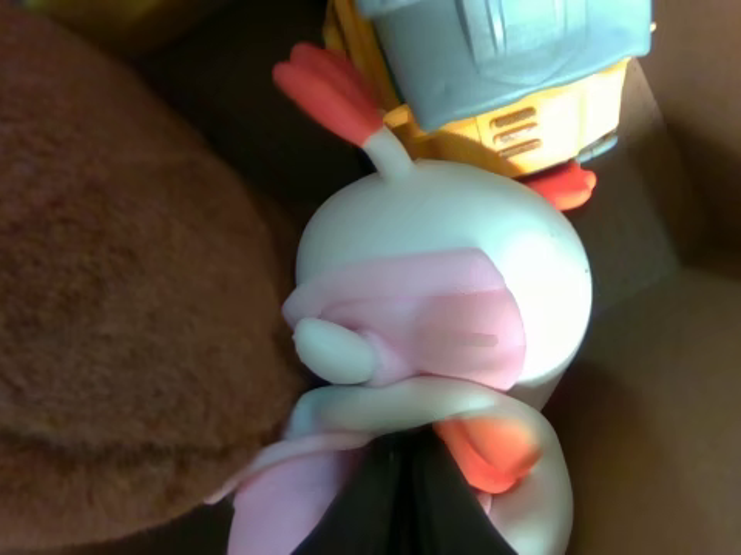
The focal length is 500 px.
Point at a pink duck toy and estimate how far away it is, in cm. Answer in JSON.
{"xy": [437, 307], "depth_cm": 8.4}
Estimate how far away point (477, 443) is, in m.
0.088
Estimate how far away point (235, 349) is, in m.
0.077
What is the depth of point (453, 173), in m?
0.086
